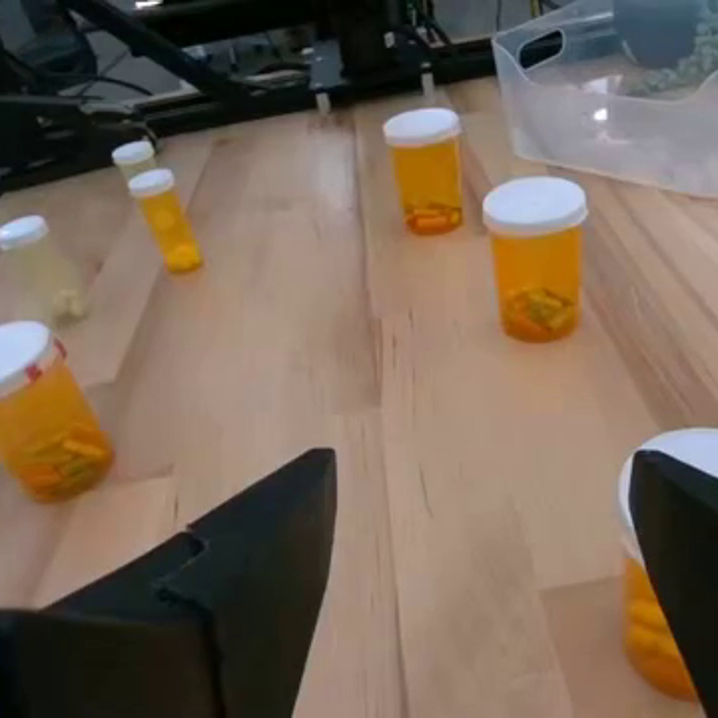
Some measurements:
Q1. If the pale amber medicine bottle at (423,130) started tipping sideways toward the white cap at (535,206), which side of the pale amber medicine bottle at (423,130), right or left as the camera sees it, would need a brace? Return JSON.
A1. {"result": "right"}

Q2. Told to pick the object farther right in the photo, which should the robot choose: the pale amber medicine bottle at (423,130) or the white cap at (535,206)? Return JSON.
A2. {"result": "the white cap"}

